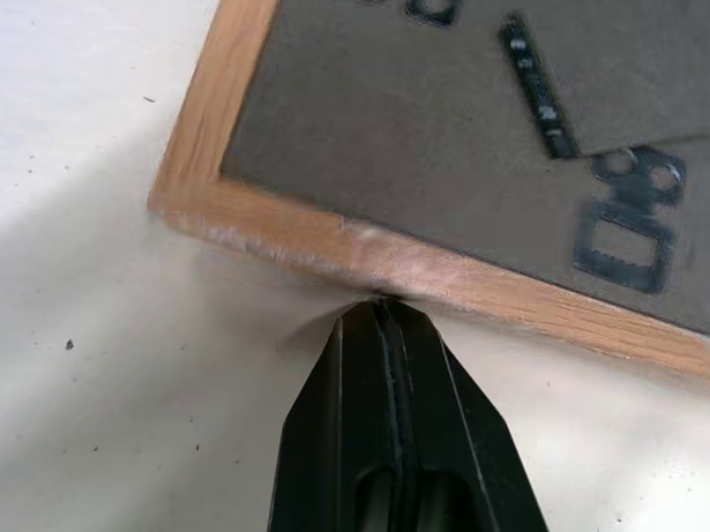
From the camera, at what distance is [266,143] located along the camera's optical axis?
0.080m

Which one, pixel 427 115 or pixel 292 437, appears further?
pixel 427 115

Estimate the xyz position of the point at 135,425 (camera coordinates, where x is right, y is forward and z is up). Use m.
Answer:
(-0.044, 0.090, -0.032)

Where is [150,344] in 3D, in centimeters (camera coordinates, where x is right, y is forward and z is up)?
(-4.3, 9.4, -1.6)

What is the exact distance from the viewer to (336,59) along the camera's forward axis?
0.282 ft

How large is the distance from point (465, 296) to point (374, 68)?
0.152ft

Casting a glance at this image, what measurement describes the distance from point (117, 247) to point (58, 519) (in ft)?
0.178

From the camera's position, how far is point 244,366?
0.096 m

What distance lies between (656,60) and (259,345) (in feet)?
0.356

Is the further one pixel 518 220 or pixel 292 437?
pixel 518 220

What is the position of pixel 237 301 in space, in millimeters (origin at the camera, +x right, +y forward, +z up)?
(-25, 97, -8)

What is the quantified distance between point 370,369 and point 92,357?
60 mm

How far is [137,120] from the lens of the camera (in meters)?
0.101

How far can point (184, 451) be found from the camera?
0.091 m

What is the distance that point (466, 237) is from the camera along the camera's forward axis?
0.283ft

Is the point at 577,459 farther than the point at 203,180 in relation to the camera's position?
Yes

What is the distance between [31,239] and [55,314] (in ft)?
0.055

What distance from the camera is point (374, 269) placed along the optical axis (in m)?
0.079

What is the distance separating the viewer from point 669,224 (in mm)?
96

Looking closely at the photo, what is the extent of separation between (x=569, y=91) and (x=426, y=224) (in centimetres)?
4.4

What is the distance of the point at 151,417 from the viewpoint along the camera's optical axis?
9.1cm
